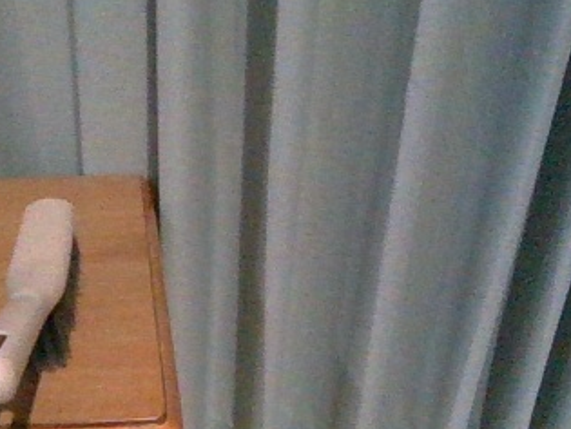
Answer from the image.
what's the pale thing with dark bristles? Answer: a brush
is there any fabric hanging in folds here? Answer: yes, there's a pale blue-grey curtain hanging in folds.
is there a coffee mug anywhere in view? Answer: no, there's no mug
The curtains @ (x=363, y=174) to the brush @ (x=22, y=303), how far? Answer: About 51 cm.
